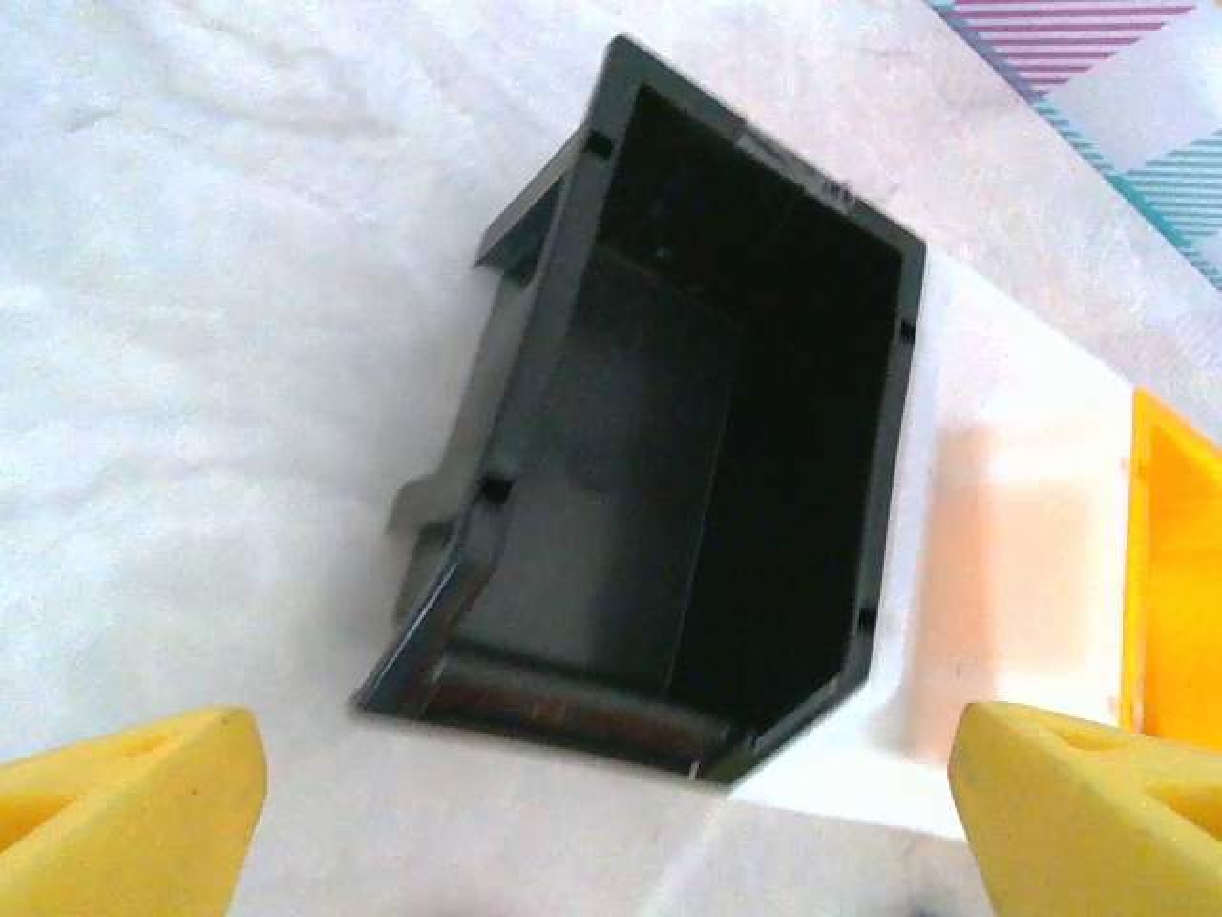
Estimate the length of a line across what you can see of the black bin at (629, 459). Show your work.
True span ≈ 18.1 cm
Edges: (597, 752), (730, 113)
Apparent span = √((730 - 597)² + (752 - 113)²) = 653 px
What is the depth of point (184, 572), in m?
0.197
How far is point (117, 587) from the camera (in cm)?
18.9
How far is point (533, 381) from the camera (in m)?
0.166
